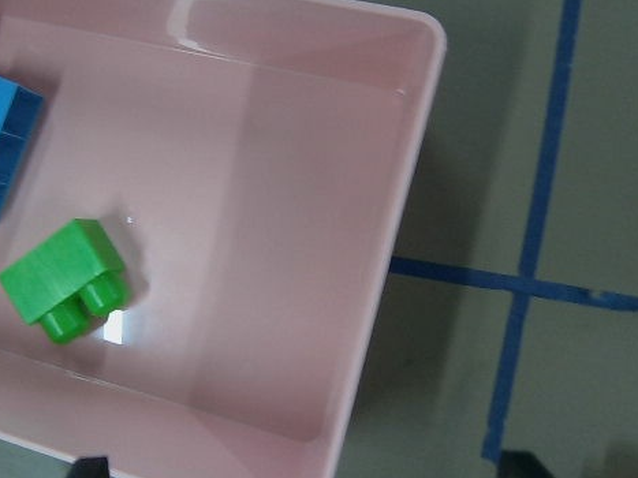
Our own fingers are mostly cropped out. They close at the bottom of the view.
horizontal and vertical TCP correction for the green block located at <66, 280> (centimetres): 12 to the left / 1 up
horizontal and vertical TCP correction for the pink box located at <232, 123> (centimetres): 3 to the left / 11 up
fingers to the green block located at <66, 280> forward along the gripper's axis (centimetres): 21
